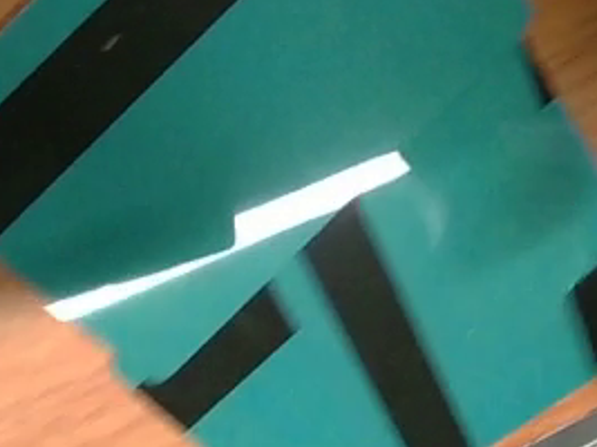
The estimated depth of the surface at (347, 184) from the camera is 14.0 centimeters.
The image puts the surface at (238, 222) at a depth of 13.6 centimeters.
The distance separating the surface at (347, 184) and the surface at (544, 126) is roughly 3.7 centimeters.
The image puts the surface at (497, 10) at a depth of 13.8 centimeters.
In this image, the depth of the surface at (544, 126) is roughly 14.9 centimeters.
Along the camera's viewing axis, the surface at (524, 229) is 15.4 centimeters out.
